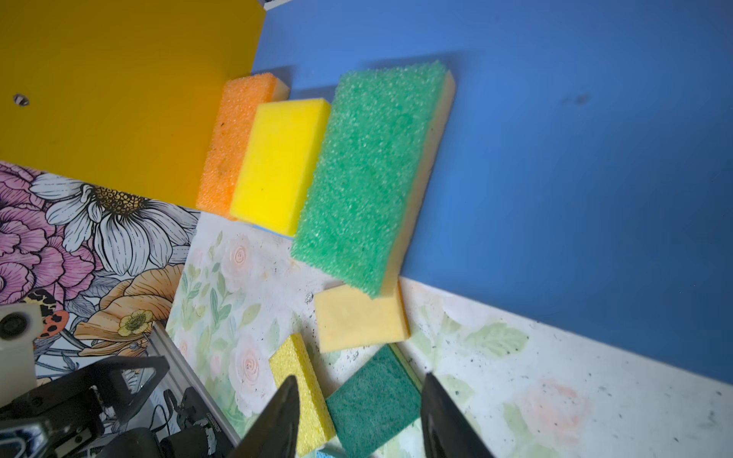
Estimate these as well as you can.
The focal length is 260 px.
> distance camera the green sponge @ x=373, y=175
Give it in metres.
About 0.139 m.
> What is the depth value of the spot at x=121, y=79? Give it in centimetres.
About 18.5 cm.
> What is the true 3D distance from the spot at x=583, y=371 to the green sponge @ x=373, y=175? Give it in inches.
About 8.9 in.
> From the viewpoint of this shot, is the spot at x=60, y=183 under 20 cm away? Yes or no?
No.
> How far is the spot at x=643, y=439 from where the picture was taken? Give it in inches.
About 7.3 in.
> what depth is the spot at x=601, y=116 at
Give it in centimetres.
About 10.3 cm.
